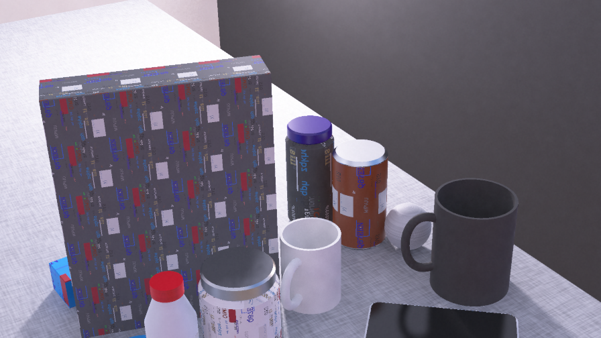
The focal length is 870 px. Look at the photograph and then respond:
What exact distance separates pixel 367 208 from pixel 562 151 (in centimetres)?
35.3

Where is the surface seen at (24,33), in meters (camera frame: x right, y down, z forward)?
(-0.569, -0.279, 1.787)

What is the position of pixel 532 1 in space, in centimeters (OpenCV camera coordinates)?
(31.9, -23.0, 119.0)

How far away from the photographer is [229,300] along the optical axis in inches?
30.59

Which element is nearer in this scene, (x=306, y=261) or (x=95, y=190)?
(x=95, y=190)

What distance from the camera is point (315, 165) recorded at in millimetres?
1056

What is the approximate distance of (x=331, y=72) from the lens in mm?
1716

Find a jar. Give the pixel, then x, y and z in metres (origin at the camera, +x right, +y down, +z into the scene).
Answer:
(239, 295), at (-0.054, 0.113, 0.774)

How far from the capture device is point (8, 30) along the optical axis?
5.931 ft

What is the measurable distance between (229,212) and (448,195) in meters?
0.26

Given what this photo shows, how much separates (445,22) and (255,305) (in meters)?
0.74

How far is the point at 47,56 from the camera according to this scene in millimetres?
1667

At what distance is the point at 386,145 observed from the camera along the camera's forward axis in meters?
1.61

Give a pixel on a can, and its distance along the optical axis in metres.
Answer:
(360, 192), 1.015 metres

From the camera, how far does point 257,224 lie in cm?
91.1

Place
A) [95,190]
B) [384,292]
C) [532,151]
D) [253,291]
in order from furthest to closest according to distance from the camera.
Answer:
[532,151]
[384,292]
[95,190]
[253,291]

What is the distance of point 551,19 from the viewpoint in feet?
3.83

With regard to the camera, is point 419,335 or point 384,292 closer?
point 419,335

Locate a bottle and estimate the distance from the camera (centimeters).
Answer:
(170, 308), 76.9 centimeters

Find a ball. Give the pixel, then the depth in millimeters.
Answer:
(400, 221), 1026 millimeters

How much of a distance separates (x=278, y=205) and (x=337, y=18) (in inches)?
23.64
